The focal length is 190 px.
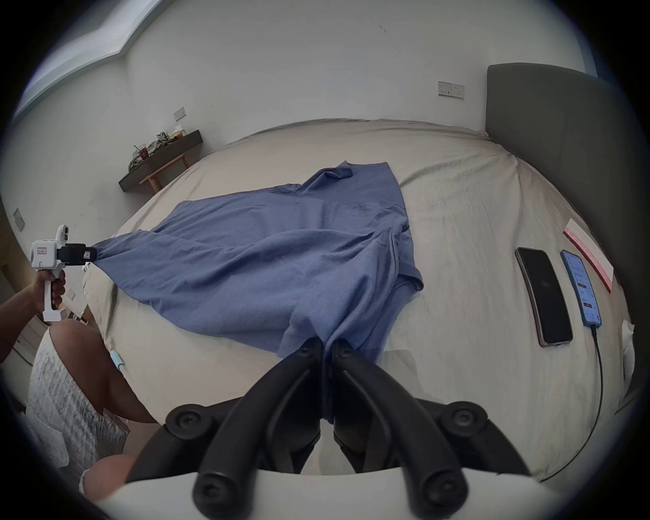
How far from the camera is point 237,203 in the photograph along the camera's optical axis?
38.4 cm

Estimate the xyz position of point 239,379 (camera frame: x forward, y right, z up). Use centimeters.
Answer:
(16.0, -8.6, -12.1)

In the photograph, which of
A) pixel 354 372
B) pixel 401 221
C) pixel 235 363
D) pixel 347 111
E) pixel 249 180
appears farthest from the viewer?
pixel 347 111

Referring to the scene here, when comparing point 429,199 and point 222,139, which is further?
point 222,139

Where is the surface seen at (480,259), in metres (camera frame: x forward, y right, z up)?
(0.207, 0.215, 0.001)

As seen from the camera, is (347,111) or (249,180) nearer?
(249,180)

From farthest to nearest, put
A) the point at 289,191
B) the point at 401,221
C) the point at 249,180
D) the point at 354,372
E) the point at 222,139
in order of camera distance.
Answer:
the point at 222,139 → the point at 249,180 → the point at 289,191 → the point at 401,221 → the point at 354,372

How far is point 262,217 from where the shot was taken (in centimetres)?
31.2

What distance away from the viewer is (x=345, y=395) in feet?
0.233

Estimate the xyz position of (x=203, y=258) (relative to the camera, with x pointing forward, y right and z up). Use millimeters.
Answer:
(262, -187, 3)

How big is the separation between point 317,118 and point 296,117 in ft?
0.516

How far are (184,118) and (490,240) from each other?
2.215 metres

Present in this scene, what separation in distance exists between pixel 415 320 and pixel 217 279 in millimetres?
239

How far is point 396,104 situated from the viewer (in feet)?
2.894

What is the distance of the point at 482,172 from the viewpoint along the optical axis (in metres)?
0.376

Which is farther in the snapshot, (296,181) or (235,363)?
(296,181)

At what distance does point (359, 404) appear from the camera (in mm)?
61

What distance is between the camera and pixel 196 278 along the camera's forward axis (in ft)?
0.742

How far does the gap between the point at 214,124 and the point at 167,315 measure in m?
1.732

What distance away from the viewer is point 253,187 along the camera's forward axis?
1.511 ft

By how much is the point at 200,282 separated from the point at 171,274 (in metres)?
0.091

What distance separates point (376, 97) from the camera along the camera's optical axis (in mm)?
885

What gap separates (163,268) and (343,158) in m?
0.510
